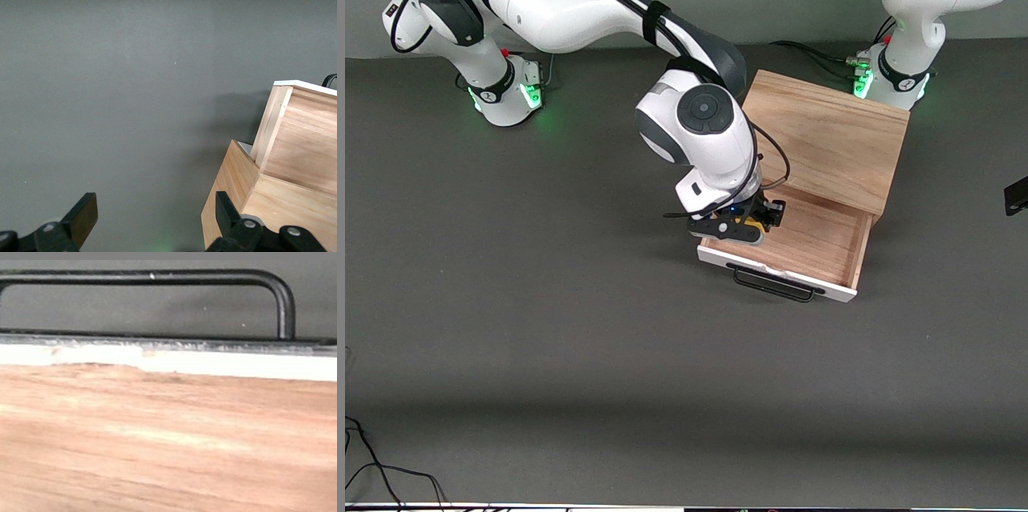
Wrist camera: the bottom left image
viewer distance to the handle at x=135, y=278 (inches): 9.4
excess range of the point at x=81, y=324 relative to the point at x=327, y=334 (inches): 2.4
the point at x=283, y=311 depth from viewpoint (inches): 8.4
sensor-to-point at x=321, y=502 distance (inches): 10.1
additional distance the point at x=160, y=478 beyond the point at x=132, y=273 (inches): 1.8
